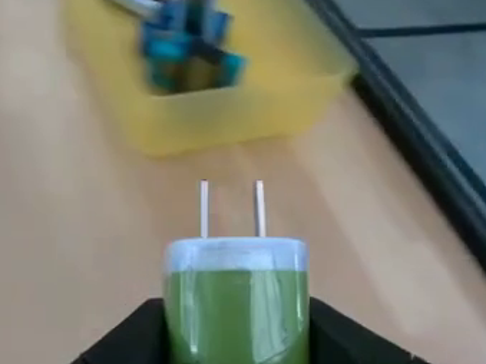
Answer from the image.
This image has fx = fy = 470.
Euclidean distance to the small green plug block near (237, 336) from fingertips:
0.022 m
